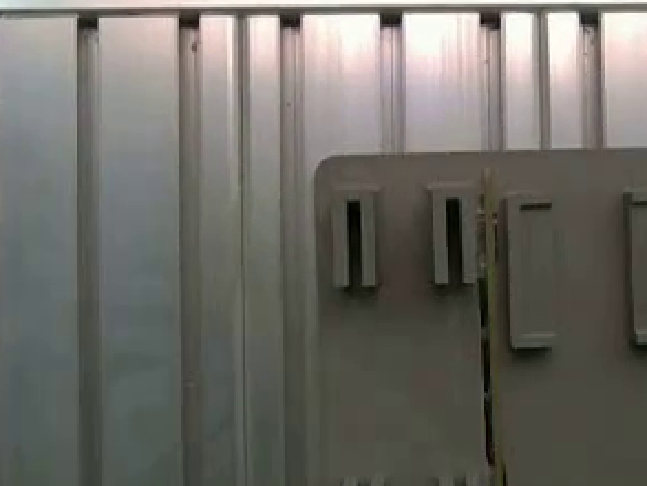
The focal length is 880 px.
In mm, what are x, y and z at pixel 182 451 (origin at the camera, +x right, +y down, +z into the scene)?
(-54, 81, 354)

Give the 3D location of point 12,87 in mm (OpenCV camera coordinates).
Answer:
(-121, -62, 360)

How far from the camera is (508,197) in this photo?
323mm

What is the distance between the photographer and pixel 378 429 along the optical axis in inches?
13.42

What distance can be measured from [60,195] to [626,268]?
22.3 centimetres

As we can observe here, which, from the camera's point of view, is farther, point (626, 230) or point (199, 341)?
point (199, 341)

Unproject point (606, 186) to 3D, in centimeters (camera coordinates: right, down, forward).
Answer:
(11.0, -2.2, 33.0)

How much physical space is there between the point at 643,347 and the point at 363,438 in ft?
0.375

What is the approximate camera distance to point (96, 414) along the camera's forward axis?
359 millimetres

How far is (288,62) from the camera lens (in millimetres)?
354

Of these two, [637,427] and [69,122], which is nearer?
[637,427]

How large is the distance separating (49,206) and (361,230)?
12.5cm

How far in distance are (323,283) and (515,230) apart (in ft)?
0.252

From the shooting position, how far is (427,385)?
33.8 centimetres

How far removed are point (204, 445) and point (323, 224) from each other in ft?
0.323

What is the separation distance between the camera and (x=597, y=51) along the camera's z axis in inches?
13.46

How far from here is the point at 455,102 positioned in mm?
343

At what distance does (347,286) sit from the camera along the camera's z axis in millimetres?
322

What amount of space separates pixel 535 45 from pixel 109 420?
0.223 m

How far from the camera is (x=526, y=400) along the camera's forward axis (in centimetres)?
33.4
